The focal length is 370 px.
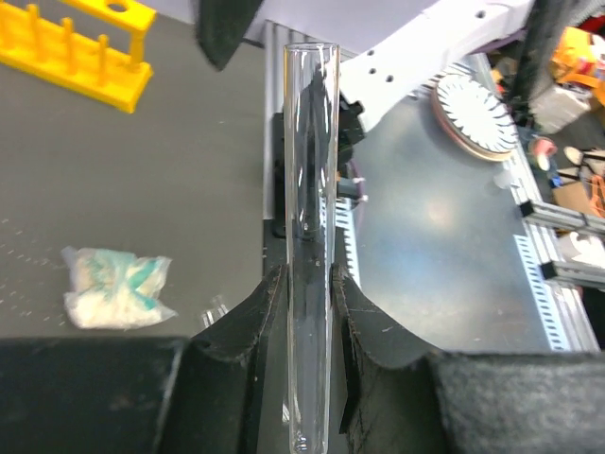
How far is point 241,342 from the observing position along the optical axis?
75 mm

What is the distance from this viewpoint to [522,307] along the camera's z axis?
23.18 inches

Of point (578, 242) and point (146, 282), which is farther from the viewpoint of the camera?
point (578, 242)

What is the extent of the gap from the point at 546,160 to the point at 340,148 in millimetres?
2474

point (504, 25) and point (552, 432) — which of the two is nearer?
point (552, 432)

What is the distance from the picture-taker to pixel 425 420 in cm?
3.5

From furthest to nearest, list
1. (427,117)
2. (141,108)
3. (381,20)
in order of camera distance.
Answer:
(427,117)
(381,20)
(141,108)

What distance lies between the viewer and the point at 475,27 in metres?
0.350

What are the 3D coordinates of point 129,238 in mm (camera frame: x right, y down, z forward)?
(-184, 12, 382)

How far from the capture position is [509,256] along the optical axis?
24.86 inches

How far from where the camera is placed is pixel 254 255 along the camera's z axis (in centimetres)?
43.4

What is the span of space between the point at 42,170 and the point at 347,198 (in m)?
0.367

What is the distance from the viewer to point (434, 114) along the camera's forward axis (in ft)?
2.393

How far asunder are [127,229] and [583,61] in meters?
2.837

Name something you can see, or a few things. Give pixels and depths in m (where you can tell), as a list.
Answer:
- yellow rack (80, 48): 0.434 m
- thin clear tube (311, 237)

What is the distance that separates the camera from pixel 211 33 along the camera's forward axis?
0.114 metres

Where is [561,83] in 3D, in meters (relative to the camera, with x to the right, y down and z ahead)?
(1.656, -0.939, 2.384)

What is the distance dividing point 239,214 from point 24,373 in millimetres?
423
